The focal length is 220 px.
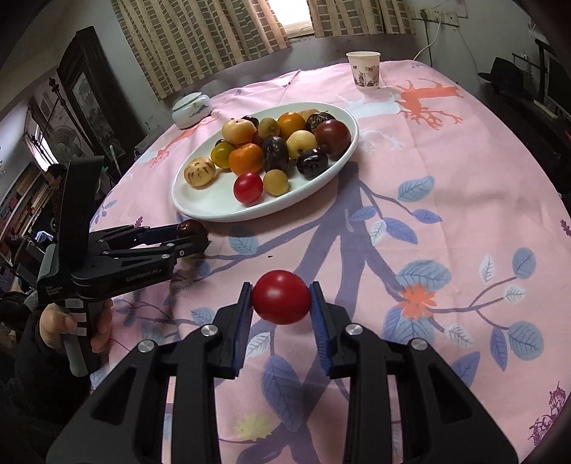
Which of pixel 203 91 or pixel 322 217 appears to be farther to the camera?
pixel 203 91

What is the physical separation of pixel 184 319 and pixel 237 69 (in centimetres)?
130.6

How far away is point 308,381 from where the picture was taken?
0.12 metres

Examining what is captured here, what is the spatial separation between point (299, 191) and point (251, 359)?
13.7cm

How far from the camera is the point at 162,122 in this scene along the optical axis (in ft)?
4.35

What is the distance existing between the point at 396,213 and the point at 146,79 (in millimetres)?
1735

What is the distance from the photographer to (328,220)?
19.5 centimetres

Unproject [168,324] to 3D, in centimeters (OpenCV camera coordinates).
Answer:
(-10.7, 8.5, 17.3)

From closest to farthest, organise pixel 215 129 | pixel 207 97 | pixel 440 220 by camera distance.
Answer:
1. pixel 440 220
2. pixel 215 129
3. pixel 207 97

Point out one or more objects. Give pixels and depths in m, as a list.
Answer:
- red tomato [280,302]: 0.104 m

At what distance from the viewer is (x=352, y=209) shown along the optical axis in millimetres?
195

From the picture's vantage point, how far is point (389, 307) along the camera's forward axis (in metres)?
0.13

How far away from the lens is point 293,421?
0.10 meters

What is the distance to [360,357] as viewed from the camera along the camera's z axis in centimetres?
6.0

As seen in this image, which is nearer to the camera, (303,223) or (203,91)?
(303,223)

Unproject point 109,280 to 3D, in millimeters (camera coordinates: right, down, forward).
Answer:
(-119, 32, 114)

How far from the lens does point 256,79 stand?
1022 mm

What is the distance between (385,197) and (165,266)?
198mm
